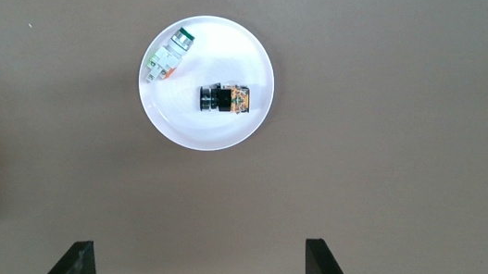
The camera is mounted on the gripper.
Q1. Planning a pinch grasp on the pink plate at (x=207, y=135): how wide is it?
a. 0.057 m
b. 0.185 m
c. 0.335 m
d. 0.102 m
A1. b

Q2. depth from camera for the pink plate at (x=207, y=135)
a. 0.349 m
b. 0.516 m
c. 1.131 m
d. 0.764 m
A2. b

